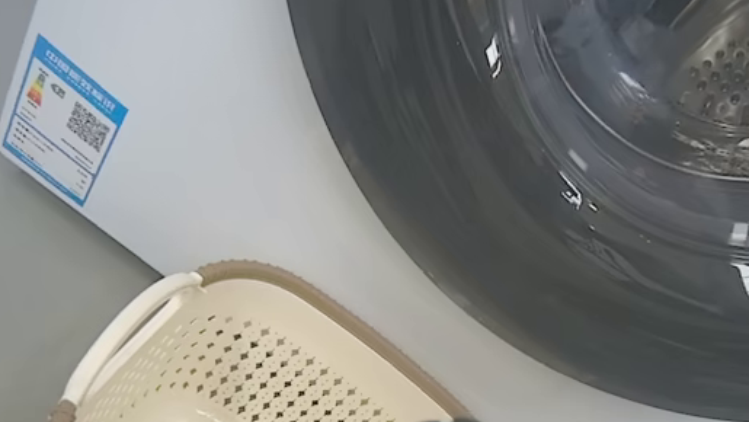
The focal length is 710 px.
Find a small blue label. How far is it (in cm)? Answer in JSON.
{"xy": [69, 114], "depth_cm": 44.0}
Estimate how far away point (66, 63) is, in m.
0.417
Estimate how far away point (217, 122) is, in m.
0.416
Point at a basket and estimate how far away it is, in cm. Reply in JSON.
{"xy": [237, 408], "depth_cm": 51.1}
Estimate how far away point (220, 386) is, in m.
0.499
